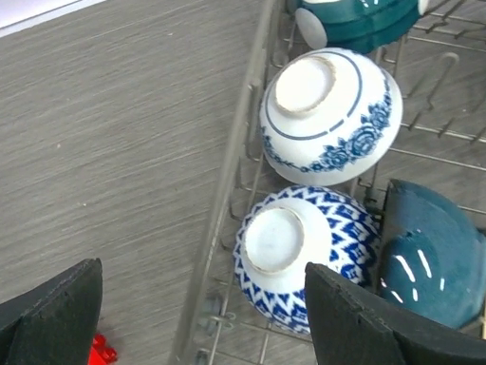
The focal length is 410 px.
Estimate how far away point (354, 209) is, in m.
0.288
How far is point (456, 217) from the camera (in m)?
0.266
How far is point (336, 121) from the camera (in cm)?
29.3
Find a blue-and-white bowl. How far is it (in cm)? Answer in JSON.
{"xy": [308, 226], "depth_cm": 27.7}
